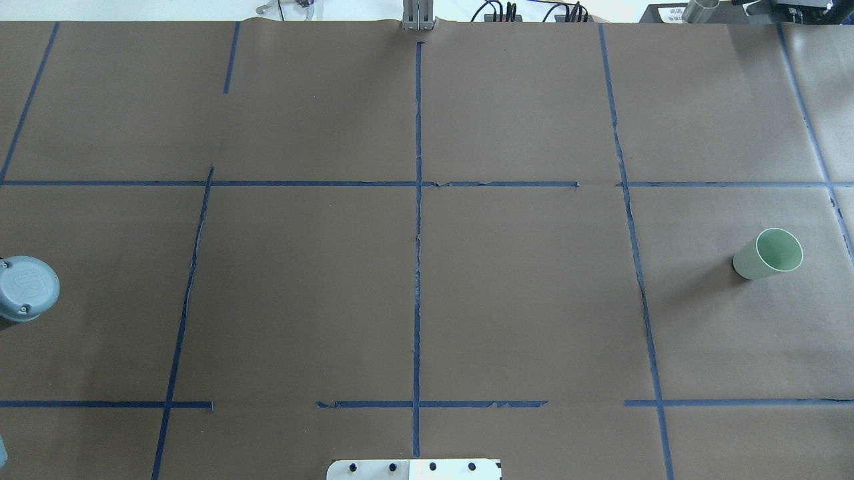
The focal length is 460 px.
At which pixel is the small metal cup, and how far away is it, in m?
(696, 11), 1.075 m
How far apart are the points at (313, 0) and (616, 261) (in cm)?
97.5
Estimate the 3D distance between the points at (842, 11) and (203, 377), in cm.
160.8
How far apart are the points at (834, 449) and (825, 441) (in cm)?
1.6
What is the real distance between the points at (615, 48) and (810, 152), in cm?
44.2
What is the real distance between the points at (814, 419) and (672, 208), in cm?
41.0
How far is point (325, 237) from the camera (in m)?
0.86
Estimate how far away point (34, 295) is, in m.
0.55
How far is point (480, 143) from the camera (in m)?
0.93
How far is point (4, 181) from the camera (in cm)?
89.1
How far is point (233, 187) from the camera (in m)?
0.89
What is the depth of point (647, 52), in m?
1.02
